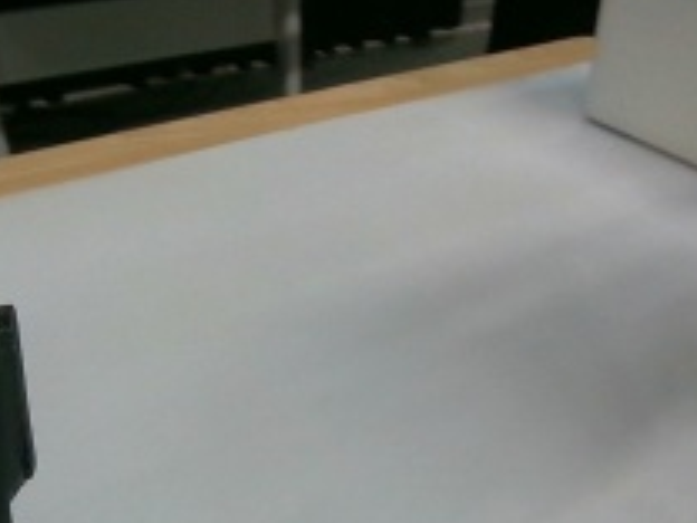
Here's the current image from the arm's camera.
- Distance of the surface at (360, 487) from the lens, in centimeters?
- about 22.7cm
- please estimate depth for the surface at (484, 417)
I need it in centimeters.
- about 25.6cm
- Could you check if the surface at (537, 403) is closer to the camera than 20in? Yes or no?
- yes
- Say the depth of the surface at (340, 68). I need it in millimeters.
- about 2379mm
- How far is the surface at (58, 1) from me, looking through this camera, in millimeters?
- about 1571mm
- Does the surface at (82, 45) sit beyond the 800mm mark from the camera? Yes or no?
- yes
